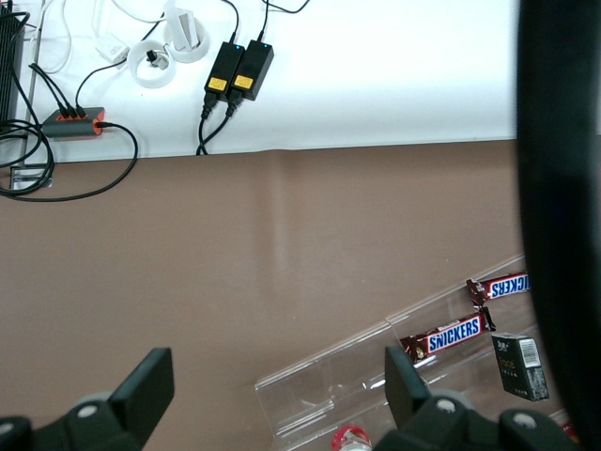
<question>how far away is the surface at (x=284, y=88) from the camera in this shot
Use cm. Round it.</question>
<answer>67 centimeters from the camera.</answer>
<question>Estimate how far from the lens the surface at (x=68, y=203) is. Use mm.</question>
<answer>The depth is 638 millimeters.</answer>
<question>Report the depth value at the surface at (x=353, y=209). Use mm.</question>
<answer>The depth is 628 millimeters.</answer>
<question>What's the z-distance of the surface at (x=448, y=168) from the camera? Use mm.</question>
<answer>It's roughly 655 millimeters from the lens.</answer>
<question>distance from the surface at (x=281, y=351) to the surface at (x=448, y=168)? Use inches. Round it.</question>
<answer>~16 inches</answer>
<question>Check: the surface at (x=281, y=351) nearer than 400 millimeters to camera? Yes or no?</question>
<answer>No.</answer>
